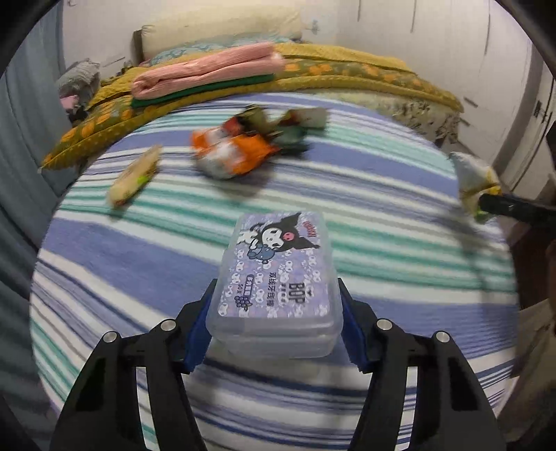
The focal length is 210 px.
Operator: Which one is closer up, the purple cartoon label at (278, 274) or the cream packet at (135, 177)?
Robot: The purple cartoon label
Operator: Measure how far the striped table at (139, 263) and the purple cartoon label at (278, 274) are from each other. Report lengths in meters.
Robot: ~0.130 meters
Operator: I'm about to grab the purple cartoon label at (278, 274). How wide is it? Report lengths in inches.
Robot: ~1.9 inches
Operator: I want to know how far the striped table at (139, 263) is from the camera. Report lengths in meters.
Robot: ~0.153 meters
